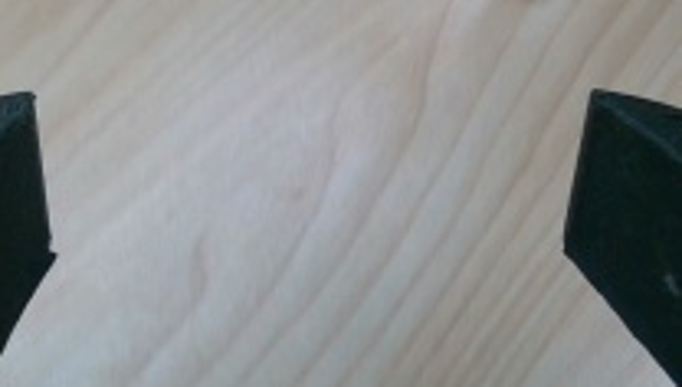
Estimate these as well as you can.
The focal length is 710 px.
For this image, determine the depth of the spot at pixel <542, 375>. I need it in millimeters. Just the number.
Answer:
177
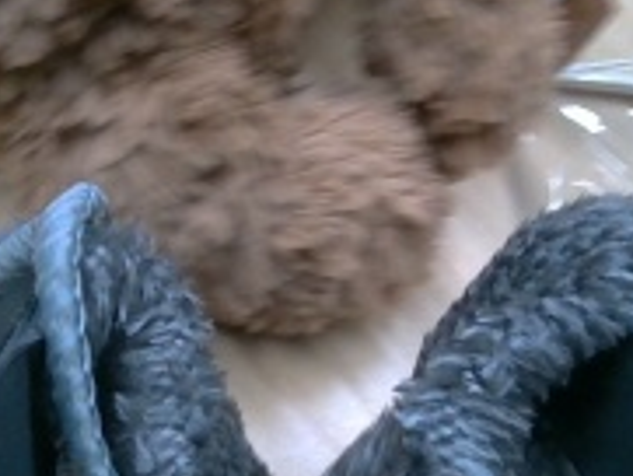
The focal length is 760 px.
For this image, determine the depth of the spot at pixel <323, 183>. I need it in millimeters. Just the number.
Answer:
178
